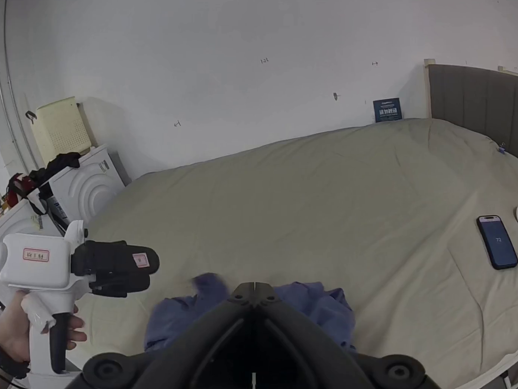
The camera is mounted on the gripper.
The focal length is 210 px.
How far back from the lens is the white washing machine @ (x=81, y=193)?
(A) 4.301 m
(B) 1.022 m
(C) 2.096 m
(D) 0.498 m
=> (B) 1.022 m
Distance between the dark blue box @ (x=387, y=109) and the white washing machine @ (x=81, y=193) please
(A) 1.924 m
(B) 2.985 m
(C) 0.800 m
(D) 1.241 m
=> (A) 1.924 m
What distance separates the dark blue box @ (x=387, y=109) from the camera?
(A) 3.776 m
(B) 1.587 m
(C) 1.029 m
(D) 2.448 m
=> (C) 1.029 m
